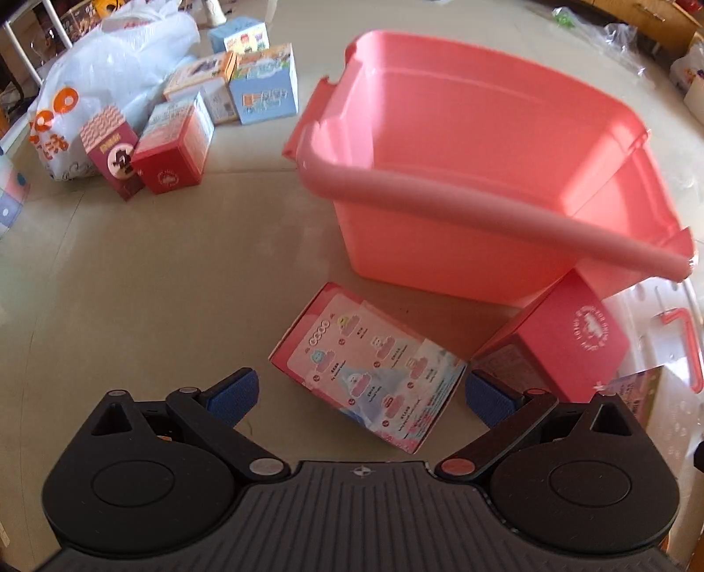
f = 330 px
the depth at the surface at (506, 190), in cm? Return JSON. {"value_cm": 34.4}
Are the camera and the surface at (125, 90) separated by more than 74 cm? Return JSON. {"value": false}
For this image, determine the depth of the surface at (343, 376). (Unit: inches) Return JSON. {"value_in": 8.1}
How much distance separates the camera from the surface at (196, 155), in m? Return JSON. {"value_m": 0.342}
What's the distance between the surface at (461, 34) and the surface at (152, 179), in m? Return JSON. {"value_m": 0.648}
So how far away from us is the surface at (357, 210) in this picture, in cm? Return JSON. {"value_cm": 20.7}
